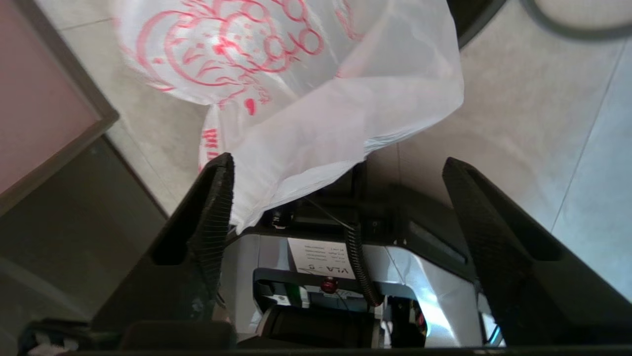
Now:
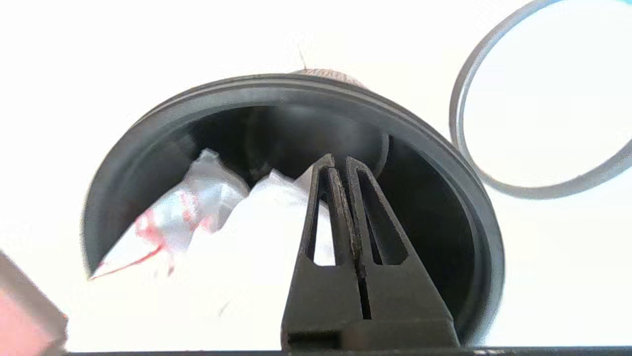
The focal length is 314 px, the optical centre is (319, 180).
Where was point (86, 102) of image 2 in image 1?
out of view
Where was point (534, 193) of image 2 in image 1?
[582, 39]
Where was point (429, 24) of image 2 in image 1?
out of view
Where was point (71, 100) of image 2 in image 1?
out of view
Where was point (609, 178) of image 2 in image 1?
out of view
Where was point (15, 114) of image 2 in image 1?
out of view
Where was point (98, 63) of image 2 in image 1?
out of view
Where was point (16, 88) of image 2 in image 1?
out of view
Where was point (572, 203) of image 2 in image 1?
[618, 59]
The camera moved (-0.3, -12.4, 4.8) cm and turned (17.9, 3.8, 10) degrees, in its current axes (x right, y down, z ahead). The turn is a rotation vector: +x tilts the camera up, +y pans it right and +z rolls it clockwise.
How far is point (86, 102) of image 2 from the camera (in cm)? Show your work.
Same point in image 1: out of view, so can't triangulate
Estimated depth ≈ 40.2 cm
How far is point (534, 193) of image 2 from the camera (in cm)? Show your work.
Same point in image 1: (582, 39)
Lens distortion: too large to triangulate
Estimated depth ≈ 43.1 cm
